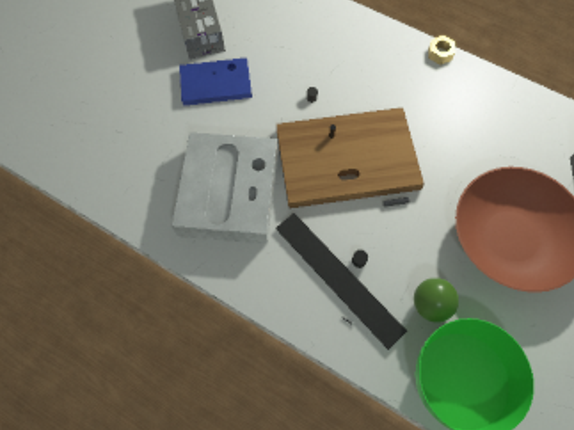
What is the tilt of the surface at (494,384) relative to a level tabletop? 0°
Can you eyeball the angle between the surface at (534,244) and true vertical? 89°
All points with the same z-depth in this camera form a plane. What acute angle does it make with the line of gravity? 68°
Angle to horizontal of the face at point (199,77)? 0°
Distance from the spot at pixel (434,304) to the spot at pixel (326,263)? 6 in
